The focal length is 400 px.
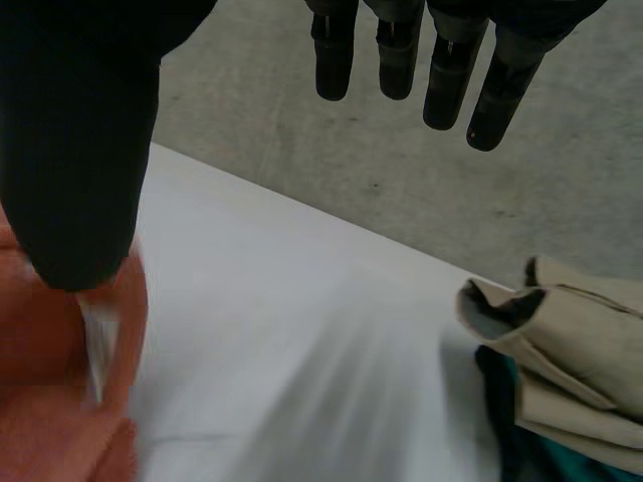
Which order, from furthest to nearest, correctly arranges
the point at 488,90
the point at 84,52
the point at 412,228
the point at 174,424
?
the point at 412,228 > the point at 174,424 > the point at 488,90 > the point at 84,52

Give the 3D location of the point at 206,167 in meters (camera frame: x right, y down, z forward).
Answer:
(-0.214, -0.135, 0.758)

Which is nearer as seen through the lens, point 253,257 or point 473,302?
point 473,302

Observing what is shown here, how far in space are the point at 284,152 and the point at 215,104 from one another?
163mm

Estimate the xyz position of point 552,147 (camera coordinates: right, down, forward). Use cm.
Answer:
(34.0, -13.2, 57.1)

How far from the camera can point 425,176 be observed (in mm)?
645

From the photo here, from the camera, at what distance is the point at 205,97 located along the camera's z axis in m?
0.741

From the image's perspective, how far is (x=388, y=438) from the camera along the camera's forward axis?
28.3cm

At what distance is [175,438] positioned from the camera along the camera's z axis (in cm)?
23.6

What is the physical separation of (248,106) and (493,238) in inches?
18.90

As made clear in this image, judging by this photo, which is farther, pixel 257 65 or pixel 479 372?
pixel 257 65

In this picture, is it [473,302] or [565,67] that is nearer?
[473,302]

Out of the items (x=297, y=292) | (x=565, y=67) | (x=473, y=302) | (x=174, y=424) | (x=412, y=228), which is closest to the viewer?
(x=174, y=424)

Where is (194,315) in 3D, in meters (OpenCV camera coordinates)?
(-0.107, 0.068, 0.342)

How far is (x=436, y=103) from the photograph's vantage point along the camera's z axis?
15.8 cm

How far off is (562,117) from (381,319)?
0.402 metres

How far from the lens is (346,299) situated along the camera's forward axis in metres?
0.445

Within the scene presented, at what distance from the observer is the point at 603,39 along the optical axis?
51.8cm

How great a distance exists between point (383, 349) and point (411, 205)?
343 millimetres

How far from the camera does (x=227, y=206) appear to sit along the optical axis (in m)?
0.595

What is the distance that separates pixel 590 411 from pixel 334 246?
15.83 inches

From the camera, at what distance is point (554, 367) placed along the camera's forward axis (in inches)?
7.89

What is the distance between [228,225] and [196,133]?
0.324 meters
